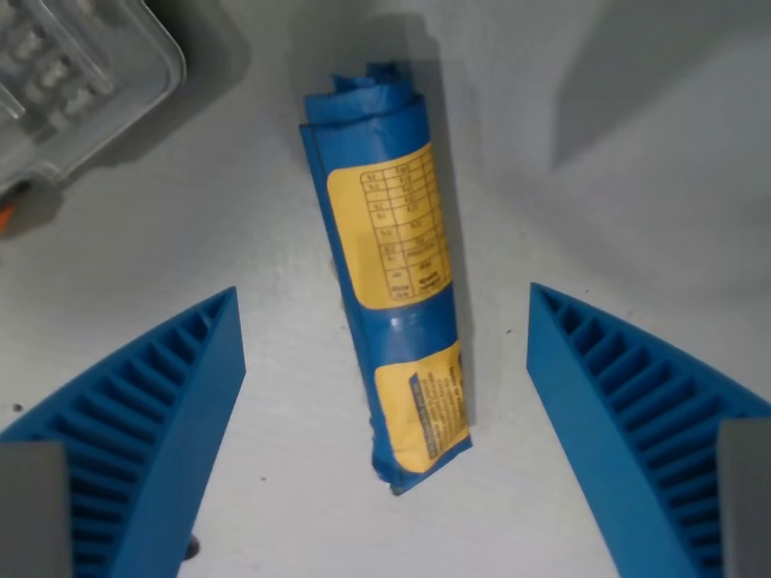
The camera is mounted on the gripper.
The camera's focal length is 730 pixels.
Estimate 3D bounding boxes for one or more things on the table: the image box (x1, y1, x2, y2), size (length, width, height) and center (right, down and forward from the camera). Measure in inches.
- blue plastic wrapper: [301, 64, 471, 494], [5.8, 1.5, 1.1], [0.2, 0.0, 10.0] in

